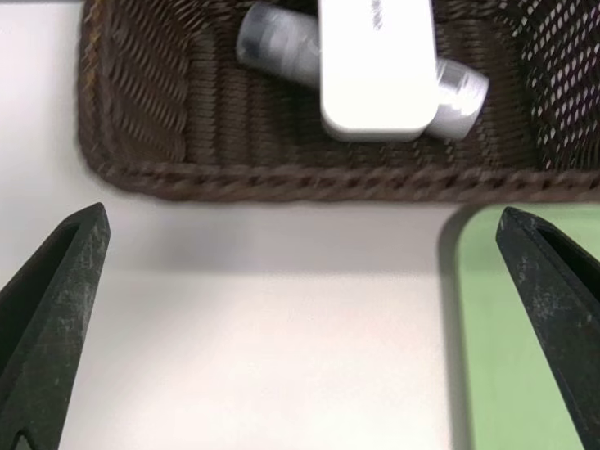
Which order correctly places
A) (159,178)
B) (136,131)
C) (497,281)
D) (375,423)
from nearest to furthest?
(159,178), (136,131), (375,423), (497,281)

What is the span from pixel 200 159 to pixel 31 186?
0.389 ft

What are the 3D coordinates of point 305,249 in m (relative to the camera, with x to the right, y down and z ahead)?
(0.003, 0.015, 0.335)

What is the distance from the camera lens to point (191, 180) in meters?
0.24

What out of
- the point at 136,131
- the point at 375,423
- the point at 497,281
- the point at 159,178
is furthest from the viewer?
the point at 497,281

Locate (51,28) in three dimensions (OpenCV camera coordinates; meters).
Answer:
(-0.189, -0.149, 0.388)

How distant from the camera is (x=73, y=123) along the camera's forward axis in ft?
1.18

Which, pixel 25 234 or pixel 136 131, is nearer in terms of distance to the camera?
pixel 136 131

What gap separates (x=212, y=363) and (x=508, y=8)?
309mm

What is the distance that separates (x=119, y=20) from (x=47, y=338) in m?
0.23

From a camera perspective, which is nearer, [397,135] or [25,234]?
[397,135]

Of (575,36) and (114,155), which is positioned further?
(575,36)

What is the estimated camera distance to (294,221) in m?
0.34

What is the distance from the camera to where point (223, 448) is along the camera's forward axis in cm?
29.1

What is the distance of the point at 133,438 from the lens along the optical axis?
0.29 meters

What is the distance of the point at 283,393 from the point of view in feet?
1.00

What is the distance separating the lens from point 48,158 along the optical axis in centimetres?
35.0

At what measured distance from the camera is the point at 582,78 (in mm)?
323

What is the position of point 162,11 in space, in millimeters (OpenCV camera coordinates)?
(-86, -134, 326)

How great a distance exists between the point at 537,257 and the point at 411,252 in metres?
0.23

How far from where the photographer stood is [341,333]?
31.8 cm

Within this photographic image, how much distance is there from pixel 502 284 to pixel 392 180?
5.21 inches

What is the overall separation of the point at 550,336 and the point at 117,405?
0.852ft
